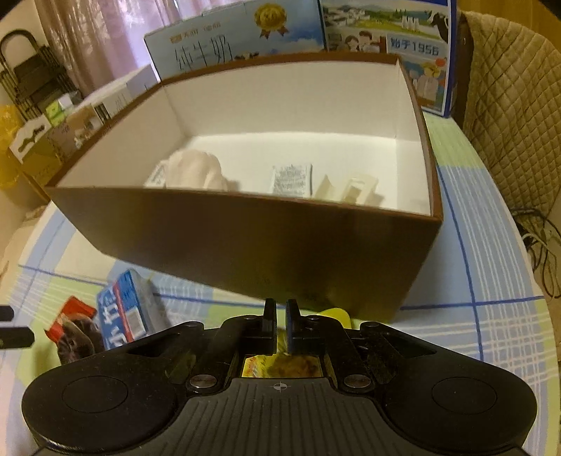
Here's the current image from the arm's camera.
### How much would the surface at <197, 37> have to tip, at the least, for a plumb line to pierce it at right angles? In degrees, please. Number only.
90

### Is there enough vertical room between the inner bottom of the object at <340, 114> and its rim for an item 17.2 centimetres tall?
No

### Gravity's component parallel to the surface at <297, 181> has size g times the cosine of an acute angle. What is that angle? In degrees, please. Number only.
83

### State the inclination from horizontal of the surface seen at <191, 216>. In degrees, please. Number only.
89

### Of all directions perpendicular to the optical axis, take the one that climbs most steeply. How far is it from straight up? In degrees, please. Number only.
49

